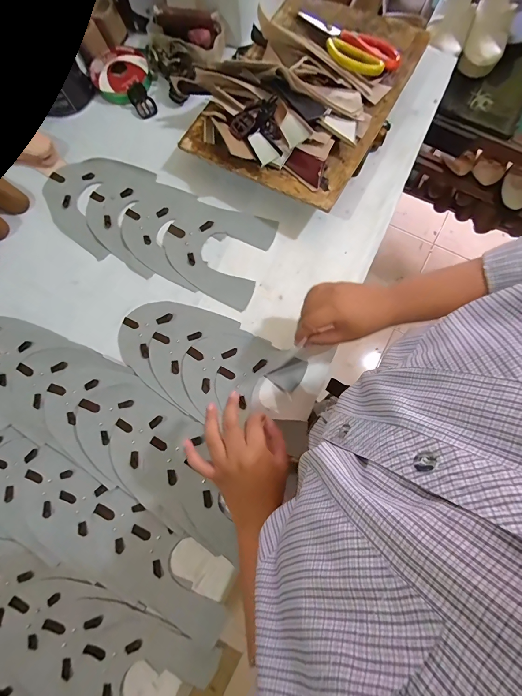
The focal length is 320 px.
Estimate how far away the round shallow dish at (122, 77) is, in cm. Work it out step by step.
Opposite edges: (94, 85), (146, 58)
Actual size: about 10.2 cm
Size in pixels = sqrt((146 - 94)^2 + (85 - 58)^2) = 59 px
Depth = focal length * actual size / size in pixels = 320 * 10.2 / 59 = 55.3 cm
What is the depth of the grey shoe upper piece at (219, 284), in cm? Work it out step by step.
Opposite edges: (162, 246), (254, 282)
Actual size: about 15.6 cm
Size in pixels = sqrt((254 - 162)^2 + (282 - 246)^2) = 99 px
Depth = focal length * actual size / size in pixels = 320 * 15.6 / 99 = 50.4 cm
